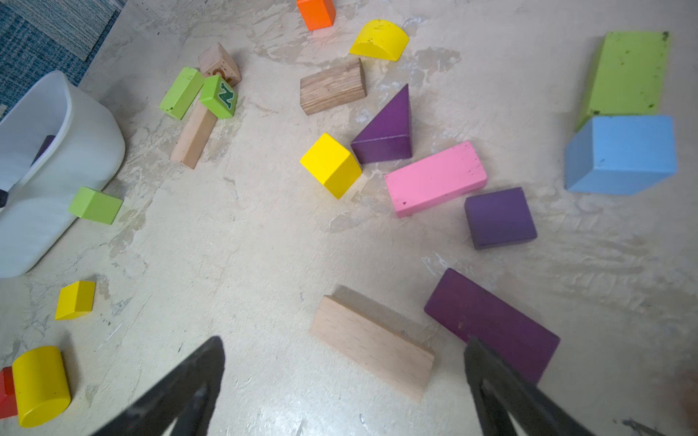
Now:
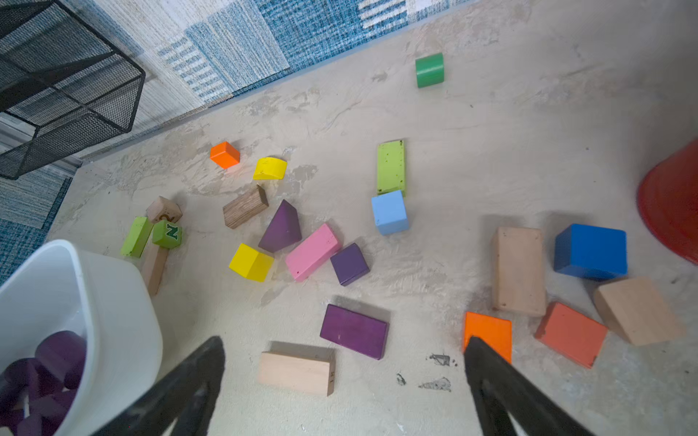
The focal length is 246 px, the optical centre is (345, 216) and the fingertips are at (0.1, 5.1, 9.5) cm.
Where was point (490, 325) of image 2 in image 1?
out of view
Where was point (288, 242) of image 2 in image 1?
[390, 155]
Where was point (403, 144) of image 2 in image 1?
[667, 41]
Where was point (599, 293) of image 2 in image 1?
out of view
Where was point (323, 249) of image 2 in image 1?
[457, 180]
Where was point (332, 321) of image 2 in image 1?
[451, 295]
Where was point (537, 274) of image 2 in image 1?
out of view
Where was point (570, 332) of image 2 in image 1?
out of view
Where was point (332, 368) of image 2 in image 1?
[433, 365]
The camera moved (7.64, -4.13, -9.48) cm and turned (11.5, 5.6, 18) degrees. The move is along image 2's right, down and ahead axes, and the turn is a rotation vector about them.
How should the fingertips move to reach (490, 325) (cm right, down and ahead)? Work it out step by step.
Match in image 1: out of view, so can't triangulate
Depth ≈ 17.9 cm
Right of the camera ≈ 10.6 cm
Down from the camera ≈ 7.4 cm
Offset = (right, down, depth) − fingertips = (10.6, 7.4, 17.9) − (0.1, 5.1, 9.5) = (10.5, 2.3, 8.4) cm
Is that point where the fingertips would close? no
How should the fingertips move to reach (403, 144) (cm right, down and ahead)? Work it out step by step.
Match in image 1: (667, 41)
Lens distortion: small
Corrected for the turn = (667, 41) rotated by (-11.5, -5.6, -18) degrees = (529, 53)
Disparity in x = 529 − 403 = 126 px
Pixels from centre = 529 − 345 = 184 px
Depth = (focal length × move right − pixels from centre × move ahead) / disparity = (246 × 7.64 − 184 × (-9.48)) / 126 = (1879.44 − (-1744.32)) / 126 = 3623.76 / 126 = 28.8 cm
Right of the camera ≈ 6.8 cm
Down from the camera ≈ -7.8 cm
Offset = (right, down, depth) − fingertips = (6.8, -7.8, 28.8) − (0.1, 5.1, 9.5) = (6.7, -12.9, 19.3) cm
Is that point where the fingertips would close? no
